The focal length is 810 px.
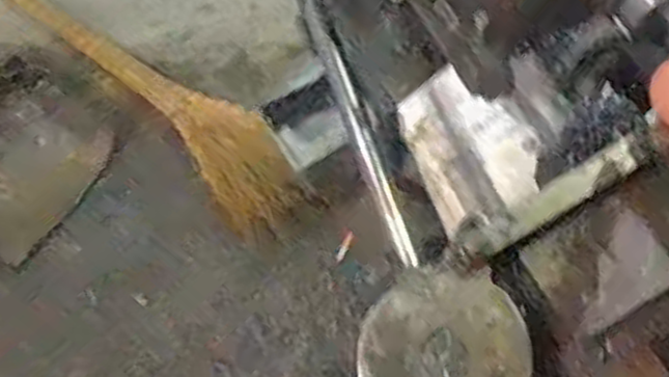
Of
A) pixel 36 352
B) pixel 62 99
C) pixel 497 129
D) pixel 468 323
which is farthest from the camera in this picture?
pixel 62 99

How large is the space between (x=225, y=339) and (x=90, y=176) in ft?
1.31

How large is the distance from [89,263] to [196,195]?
215 millimetres

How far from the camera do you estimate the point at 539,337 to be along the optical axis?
0.49 m

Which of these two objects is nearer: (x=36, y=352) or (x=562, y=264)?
(x=562, y=264)

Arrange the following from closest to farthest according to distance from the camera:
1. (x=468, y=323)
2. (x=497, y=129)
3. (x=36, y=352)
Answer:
(x=468, y=323)
(x=497, y=129)
(x=36, y=352)

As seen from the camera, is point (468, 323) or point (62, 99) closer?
point (468, 323)

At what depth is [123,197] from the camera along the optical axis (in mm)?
1514

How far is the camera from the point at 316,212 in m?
1.45

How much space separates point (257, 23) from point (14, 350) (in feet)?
2.40

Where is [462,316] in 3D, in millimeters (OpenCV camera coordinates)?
(76, 76, 484)

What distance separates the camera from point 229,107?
149.5cm

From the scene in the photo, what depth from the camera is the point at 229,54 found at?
5.318ft

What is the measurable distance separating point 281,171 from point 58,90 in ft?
1.52

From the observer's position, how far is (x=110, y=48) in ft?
5.25

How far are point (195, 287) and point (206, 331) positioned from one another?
0.08m

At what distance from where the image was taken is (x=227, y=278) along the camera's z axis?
1.45 m

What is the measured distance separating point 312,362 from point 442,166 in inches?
30.50

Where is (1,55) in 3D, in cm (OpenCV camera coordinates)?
(-60.6, -24.5, 154.7)

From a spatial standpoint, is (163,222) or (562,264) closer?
(562,264)

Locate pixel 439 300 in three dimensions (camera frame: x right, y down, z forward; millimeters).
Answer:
(63, 67, 488)

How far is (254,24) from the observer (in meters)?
1.62

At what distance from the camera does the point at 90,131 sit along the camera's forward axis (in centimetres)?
158.5
